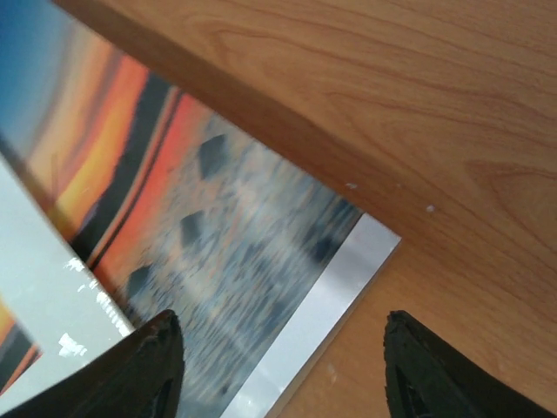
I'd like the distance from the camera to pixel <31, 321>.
18.2 centimeters

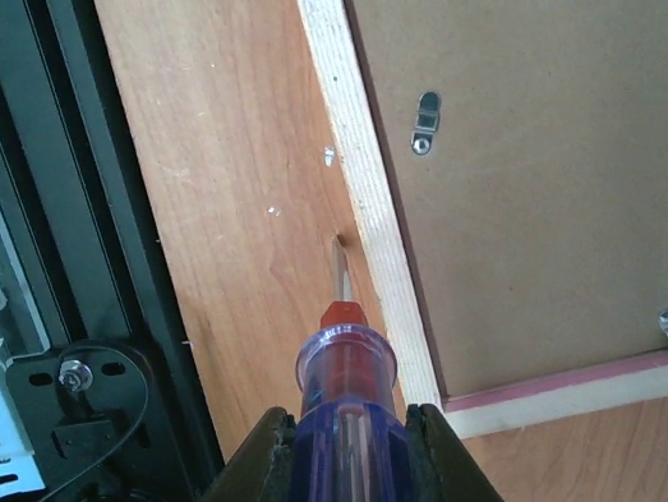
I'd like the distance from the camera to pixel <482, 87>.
19.1 centimeters

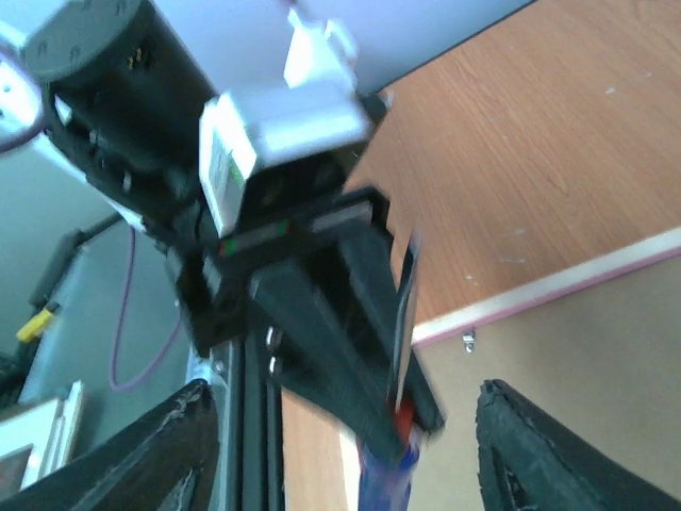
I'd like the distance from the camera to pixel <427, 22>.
64.2 centimeters

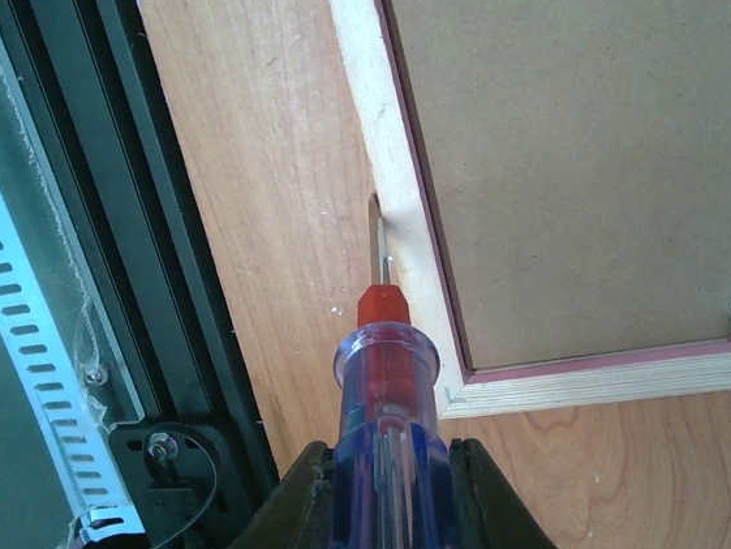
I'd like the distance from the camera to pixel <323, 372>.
23.3 centimeters

